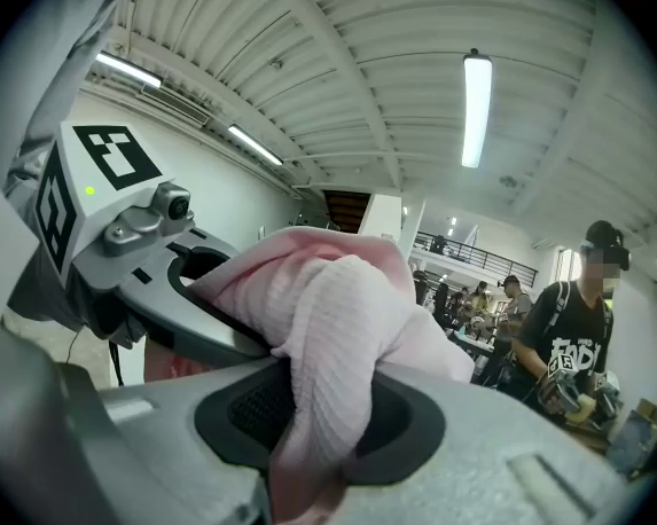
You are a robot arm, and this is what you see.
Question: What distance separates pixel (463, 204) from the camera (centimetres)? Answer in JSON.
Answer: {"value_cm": 226.1}

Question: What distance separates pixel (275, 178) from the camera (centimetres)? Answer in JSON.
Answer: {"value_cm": 398.7}

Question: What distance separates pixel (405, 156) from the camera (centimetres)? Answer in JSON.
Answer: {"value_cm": 218.7}

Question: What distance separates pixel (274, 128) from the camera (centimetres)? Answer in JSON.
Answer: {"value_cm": 235.5}

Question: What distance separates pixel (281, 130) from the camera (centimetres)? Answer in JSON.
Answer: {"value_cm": 242.7}

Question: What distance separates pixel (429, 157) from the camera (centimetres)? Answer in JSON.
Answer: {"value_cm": 184.7}

